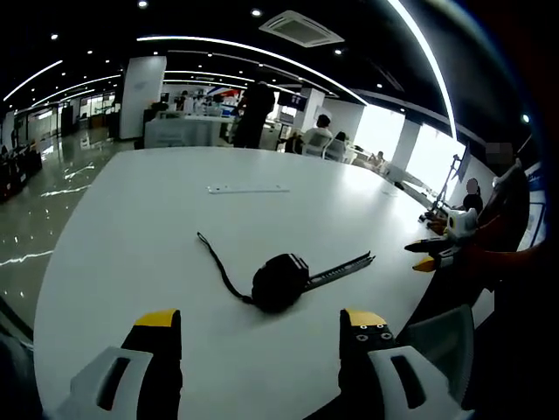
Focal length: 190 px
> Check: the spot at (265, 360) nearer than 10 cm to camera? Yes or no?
no
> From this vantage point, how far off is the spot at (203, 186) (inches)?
21.7 in
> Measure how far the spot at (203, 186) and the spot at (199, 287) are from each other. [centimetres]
36.5 cm
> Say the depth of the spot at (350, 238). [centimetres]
48.9 cm
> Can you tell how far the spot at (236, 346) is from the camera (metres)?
0.211 m
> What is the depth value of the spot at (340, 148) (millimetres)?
3375 mm
